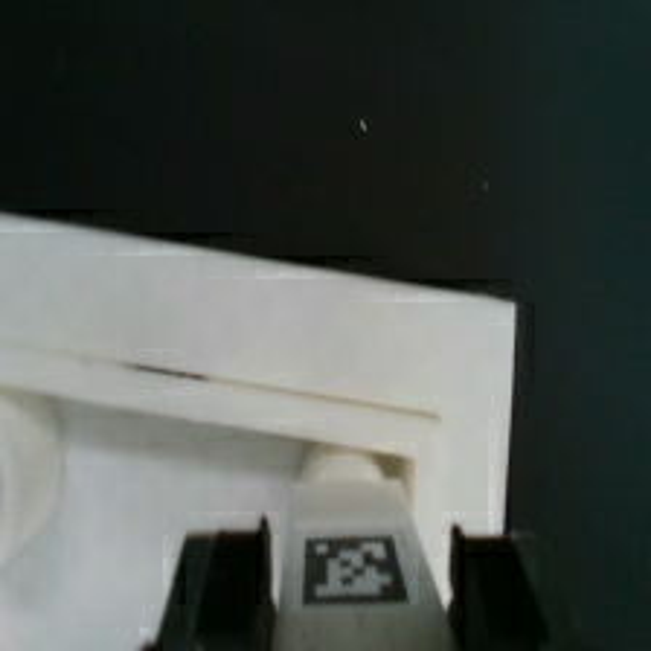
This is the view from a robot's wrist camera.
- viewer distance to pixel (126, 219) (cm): 15.5
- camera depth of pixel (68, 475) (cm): 15.8
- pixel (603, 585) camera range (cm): 16.2
